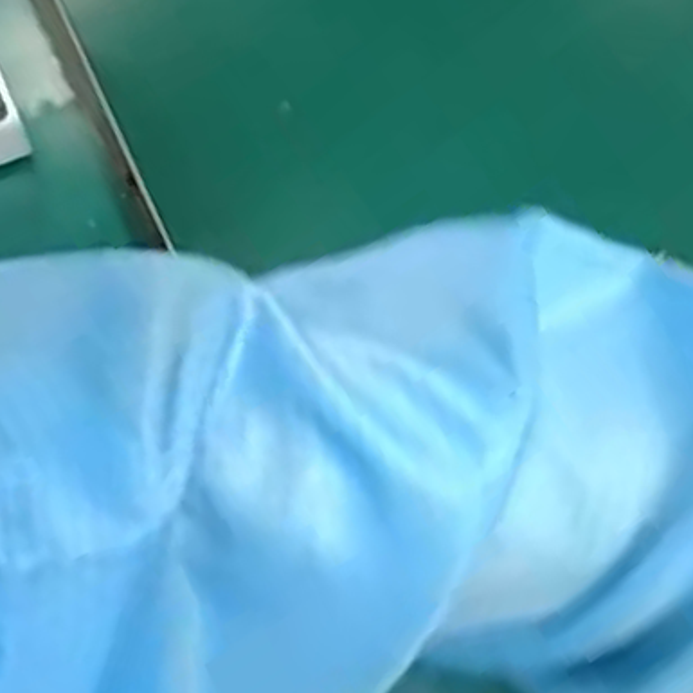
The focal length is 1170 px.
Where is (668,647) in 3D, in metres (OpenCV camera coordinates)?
(0.080, 0.073, 0.297)

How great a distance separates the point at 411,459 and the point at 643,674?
0.260 feet

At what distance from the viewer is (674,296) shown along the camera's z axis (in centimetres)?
35.0

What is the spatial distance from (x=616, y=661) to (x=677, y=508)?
4.3cm

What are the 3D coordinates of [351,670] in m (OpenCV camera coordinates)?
(0.002, 0.085, 0.326)

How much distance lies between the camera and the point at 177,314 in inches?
12.59

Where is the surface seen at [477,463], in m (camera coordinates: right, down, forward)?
(0.034, 0.029, 0.303)

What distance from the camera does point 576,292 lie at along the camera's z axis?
35.4 cm

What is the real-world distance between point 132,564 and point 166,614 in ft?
0.138

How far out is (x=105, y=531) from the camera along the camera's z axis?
0.880ft

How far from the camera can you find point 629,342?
344 millimetres

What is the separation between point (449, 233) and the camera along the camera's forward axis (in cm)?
36.4

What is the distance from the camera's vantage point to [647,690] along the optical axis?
303 millimetres

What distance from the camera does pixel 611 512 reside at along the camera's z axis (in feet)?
1.014

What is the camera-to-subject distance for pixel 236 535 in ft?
1.004

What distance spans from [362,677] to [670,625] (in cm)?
8.3
